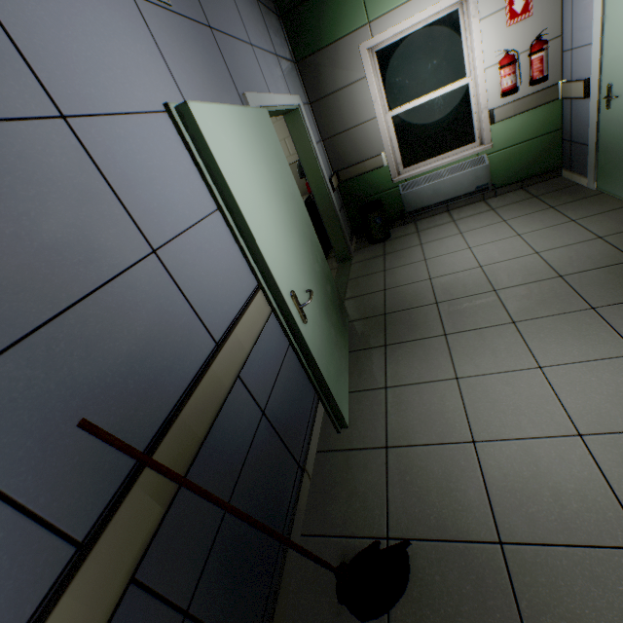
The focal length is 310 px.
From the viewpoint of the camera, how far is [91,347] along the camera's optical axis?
93 cm

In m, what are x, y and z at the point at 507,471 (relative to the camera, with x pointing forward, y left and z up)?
(1.59, -1.00, -0.82)

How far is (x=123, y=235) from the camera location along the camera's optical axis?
1119 millimetres

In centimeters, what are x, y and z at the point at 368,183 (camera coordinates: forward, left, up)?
(485, -89, 199)

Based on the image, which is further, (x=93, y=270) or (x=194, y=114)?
(x=194, y=114)

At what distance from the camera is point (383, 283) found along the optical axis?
372cm

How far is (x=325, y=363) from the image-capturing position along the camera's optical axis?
2.04 m

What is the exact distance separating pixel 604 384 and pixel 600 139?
10.2 feet

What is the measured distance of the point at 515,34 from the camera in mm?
3660

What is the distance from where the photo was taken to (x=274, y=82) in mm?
3162

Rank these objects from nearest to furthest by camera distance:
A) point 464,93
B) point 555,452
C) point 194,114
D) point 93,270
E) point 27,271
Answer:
point 27,271 < point 93,270 < point 194,114 < point 555,452 < point 464,93

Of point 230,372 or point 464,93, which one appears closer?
point 230,372

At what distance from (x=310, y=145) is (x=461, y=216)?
2361 millimetres

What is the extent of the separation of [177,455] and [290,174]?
225 centimetres

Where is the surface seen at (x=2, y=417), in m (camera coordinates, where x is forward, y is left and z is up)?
(0.72, 0.71, -0.24)

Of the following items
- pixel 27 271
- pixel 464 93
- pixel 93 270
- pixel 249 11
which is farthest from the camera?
pixel 464 93

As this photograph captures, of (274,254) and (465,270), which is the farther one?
(465,270)

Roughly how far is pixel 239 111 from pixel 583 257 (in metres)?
3.04

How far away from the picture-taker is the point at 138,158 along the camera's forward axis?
1.27m

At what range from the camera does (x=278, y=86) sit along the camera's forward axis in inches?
128

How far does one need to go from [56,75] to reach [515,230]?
4.08 meters

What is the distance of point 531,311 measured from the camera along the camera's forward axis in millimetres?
2445

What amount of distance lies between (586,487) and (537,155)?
4478mm
